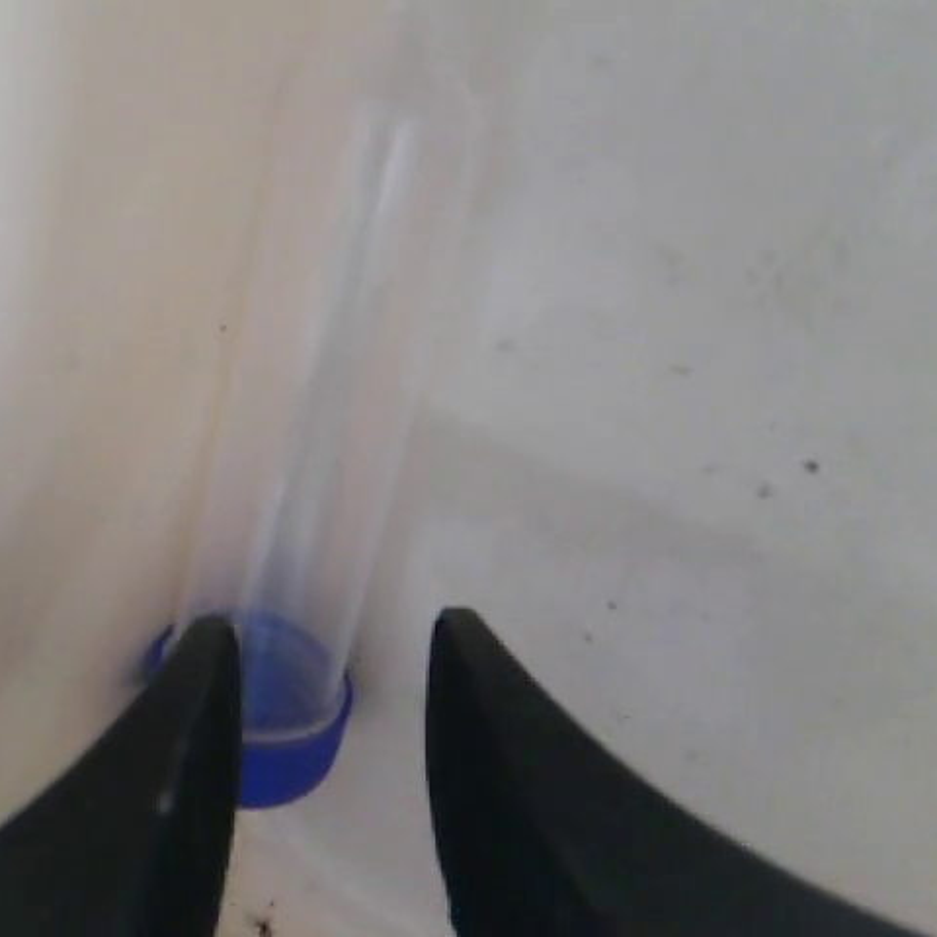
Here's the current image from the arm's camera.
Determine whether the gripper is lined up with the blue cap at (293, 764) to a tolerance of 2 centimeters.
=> No
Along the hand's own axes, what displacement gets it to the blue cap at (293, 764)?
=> Left by 0.6 centimeters / down by 3.6 centimeters / forward by 2.9 centimeters
